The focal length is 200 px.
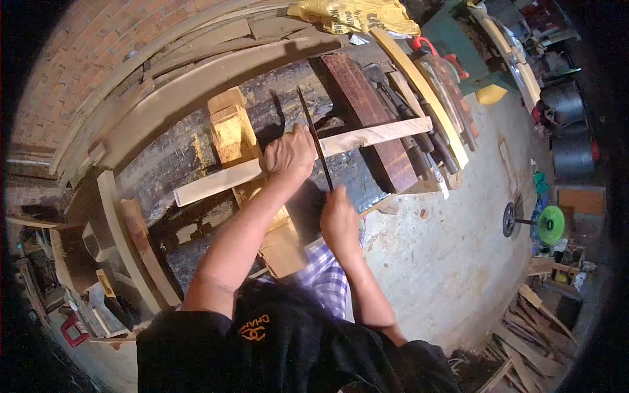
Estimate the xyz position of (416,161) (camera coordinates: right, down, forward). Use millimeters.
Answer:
(246, -87, 439)

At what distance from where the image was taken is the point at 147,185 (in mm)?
360

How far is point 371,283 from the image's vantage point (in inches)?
13.04

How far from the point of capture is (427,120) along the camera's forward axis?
404 mm

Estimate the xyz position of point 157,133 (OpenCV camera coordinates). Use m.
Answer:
(-0.689, -0.281, 0.651)

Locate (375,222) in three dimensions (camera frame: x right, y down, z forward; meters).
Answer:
(0.360, 0.152, 1.161)

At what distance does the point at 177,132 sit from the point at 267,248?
0.335 metres

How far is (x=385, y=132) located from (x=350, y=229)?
215mm

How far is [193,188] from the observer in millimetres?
334

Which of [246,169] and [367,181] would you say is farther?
[367,181]

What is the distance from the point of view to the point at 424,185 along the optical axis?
0.676 meters

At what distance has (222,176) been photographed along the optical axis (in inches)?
13.34

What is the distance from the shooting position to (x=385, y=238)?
1.186 meters

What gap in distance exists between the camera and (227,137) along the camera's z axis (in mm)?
366

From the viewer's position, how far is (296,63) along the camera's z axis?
0.404m

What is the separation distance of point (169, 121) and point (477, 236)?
226.5 centimetres

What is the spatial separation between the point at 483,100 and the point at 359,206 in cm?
213.4

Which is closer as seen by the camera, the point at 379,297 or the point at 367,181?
the point at 379,297

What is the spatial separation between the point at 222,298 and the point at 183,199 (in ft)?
0.730

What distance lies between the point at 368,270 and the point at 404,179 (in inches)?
8.64
